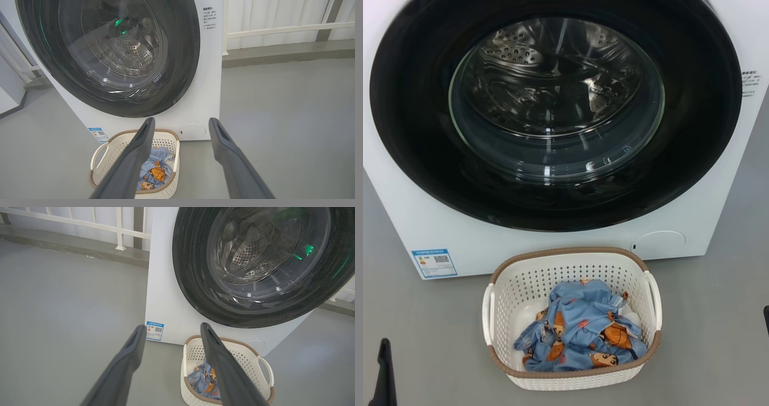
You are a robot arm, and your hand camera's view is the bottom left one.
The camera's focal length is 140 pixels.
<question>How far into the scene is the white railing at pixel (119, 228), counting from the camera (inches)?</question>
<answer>37 inches</answer>
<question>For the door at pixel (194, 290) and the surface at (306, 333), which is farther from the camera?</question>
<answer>the surface at (306, 333)</answer>
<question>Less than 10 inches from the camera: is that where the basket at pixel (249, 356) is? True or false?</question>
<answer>false</answer>
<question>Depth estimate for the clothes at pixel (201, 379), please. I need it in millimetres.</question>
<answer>445 millimetres</answer>
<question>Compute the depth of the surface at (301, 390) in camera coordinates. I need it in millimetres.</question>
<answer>538 millimetres</answer>
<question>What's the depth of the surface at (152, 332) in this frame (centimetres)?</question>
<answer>52 centimetres</answer>
